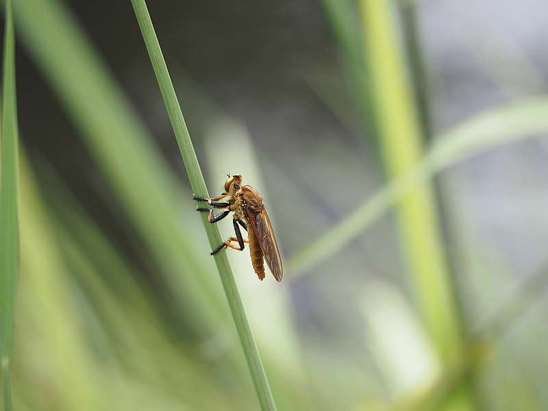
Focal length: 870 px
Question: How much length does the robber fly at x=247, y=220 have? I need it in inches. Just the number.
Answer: 0.8

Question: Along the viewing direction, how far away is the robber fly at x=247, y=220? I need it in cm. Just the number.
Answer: 15.6

